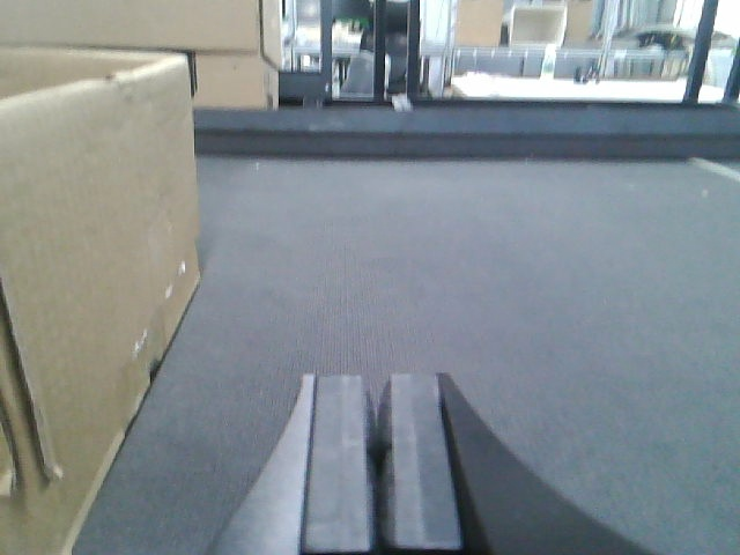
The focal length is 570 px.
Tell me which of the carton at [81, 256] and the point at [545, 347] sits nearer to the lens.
Between the carton at [81, 256] and the point at [545, 347], the one that comes first in depth is the carton at [81, 256].
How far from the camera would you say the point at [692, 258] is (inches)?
The point at [692, 258] sits 23.7 inches from the camera.
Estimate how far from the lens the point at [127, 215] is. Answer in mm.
The point at [127, 215] appears at a camera distance of 325 millimetres.
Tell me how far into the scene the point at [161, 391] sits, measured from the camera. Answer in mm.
Looking through the camera, the point at [161, 391] is about 378 millimetres away.
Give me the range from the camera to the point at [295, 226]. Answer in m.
Along the camera's viewing axis, the point at [295, 226] is 0.674 metres out.
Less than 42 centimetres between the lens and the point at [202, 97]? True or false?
false
